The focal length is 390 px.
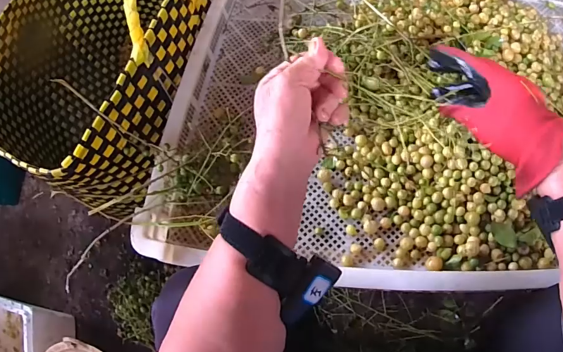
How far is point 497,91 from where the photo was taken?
309 millimetres

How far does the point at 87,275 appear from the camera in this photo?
95.7 cm

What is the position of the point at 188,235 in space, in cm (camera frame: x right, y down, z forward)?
(-13.7, 8.6, 55.1)

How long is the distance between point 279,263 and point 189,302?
0.279 ft

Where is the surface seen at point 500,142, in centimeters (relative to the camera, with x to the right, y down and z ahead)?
(19.5, -2.8, 30.9)

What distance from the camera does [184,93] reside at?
0.59 m

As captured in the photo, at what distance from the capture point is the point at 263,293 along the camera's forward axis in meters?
0.30

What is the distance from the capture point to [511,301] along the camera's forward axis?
68.9 cm

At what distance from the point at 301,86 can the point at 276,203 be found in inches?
3.90

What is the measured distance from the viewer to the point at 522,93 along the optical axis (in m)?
0.30

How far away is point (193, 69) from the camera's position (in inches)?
23.94

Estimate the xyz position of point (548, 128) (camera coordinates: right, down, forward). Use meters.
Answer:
(0.232, -0.038, 0.283)

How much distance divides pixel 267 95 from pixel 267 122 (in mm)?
25

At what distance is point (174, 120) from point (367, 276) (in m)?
0.35

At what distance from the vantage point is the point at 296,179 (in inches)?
12.85

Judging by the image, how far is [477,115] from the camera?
0.32 metres

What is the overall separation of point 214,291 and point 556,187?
0.30 m
